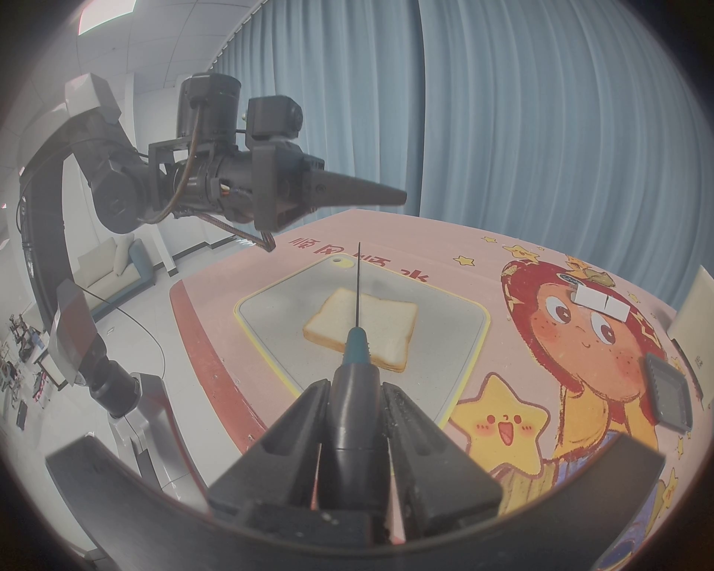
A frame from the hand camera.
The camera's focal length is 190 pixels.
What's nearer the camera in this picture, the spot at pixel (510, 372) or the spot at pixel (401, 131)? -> spot at pixel (510, 372)
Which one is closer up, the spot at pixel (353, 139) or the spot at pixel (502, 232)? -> spot at pixel (502, 232)
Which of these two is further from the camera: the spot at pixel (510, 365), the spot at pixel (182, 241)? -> spot at pixel (182, 241)
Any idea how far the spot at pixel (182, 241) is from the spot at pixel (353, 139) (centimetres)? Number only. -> 308.3
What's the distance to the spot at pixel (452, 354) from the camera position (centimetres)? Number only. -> 15.4
